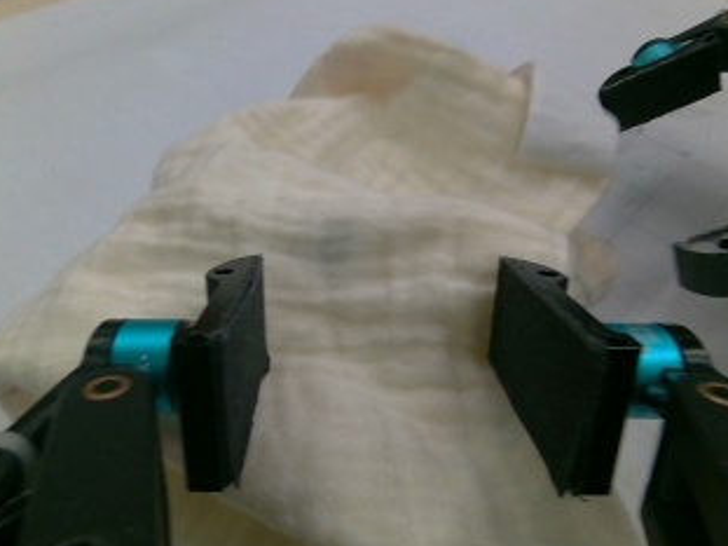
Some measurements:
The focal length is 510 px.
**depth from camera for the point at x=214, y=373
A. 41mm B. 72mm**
B

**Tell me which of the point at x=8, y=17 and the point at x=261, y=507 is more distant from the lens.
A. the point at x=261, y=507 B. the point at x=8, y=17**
B

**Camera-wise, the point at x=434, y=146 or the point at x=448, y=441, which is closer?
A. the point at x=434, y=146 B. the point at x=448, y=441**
B

